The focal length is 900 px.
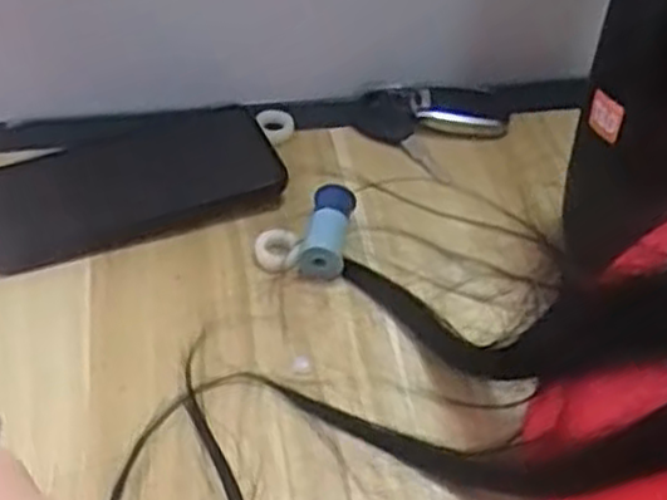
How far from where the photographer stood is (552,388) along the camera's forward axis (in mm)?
351

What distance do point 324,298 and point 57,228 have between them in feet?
0.566

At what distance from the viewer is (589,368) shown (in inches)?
13.11

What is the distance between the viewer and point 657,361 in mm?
314

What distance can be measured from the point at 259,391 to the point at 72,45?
21.7 centimetres

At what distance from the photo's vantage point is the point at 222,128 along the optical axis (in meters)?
0.523

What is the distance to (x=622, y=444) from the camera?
1.040 ft

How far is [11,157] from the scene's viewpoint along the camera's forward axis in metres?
0.501

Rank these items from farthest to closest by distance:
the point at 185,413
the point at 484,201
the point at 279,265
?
the point at 484,201 → the point at 279,265 → the point at 185,413

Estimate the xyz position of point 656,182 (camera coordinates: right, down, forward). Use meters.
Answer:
(0.147, -0.031, 0.420)

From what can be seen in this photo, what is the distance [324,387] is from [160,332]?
3.25 inches

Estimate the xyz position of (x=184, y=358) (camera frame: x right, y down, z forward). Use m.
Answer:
(-0.069, 0.050, 0.412)

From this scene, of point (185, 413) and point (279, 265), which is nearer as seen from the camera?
point (185, 413)

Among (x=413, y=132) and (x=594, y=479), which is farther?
(x=413, y=132)

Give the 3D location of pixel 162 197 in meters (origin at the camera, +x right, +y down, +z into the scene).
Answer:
(-0.101, -0.031, 0.530)

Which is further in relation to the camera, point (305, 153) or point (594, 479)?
point (305, 153)

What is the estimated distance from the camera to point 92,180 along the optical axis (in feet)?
1.671

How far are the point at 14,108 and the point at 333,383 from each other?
0.268 meters

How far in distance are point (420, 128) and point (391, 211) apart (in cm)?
6.8

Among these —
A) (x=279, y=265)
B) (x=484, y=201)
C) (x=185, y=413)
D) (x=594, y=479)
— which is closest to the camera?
(x=594, y=479)

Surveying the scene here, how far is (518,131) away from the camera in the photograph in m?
0.545

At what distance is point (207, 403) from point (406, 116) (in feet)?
0.734

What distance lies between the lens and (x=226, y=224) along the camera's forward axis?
1.567 ft
